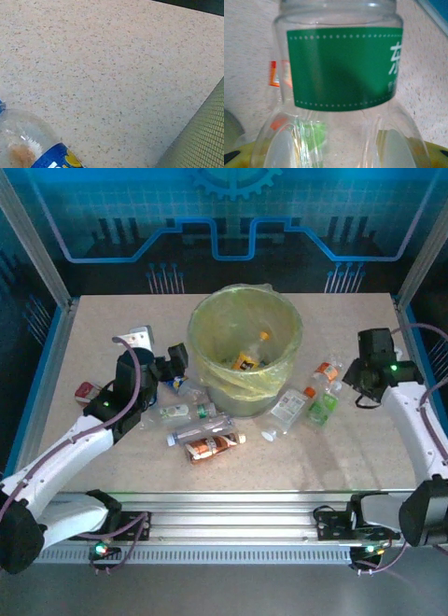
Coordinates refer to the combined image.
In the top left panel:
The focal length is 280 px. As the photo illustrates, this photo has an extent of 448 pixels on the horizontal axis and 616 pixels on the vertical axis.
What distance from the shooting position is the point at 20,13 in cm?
45.2

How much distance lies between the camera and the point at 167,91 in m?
0.436

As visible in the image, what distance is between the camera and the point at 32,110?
1.202 ft

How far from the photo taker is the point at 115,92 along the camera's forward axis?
41.1 centimetres

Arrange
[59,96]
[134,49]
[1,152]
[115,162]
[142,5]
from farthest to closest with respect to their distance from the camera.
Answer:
[142,5], [134,49], [59,96], [115,162], [1,152]

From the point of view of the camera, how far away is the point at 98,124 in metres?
0.377

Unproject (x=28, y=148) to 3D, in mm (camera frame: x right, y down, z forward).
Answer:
(-81, 62, 288)

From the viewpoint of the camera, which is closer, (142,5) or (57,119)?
(57,119)

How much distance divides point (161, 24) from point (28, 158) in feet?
1.137

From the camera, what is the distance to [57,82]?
398 mm

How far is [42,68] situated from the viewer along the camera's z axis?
40.4cm

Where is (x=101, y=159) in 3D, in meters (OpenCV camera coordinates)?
(-0.012, 0.089, 0.353)

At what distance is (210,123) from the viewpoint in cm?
21.7

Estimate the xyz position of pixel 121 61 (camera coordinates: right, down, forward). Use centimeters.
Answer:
(1.4, -3.6, 44.7)

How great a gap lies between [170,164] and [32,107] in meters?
0.183

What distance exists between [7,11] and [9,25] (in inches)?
1.33

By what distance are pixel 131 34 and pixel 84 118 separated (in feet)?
0.600

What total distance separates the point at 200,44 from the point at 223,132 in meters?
0.351

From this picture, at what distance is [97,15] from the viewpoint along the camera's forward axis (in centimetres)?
49.3

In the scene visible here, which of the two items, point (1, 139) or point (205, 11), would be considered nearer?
point (1, 139)

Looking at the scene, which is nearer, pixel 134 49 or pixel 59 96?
pixel 59 96

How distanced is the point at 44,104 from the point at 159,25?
0.263 metres

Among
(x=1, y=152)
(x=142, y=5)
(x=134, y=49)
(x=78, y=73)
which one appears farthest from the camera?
(x=142, y=5)
